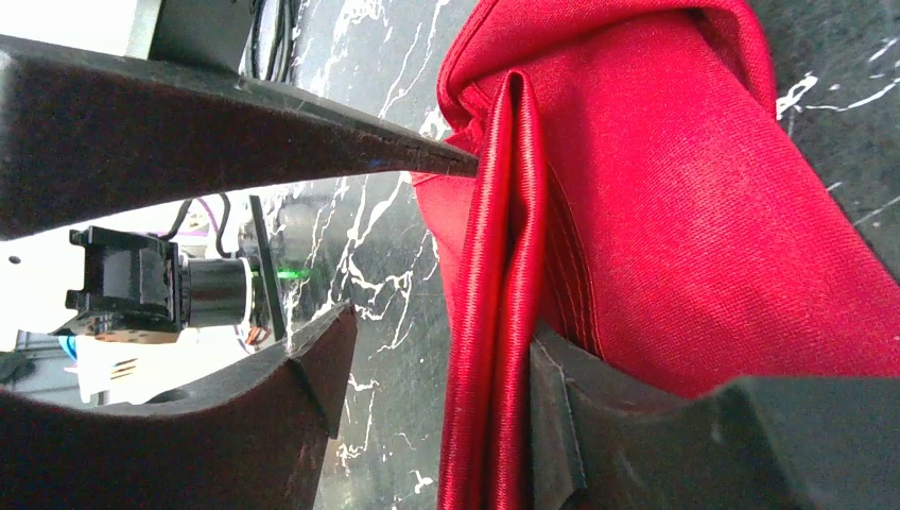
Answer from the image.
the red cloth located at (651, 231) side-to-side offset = 0.054 meters to the right.
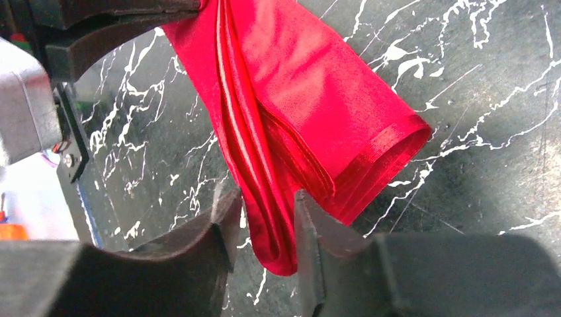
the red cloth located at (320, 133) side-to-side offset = 0.030 meters to the right.
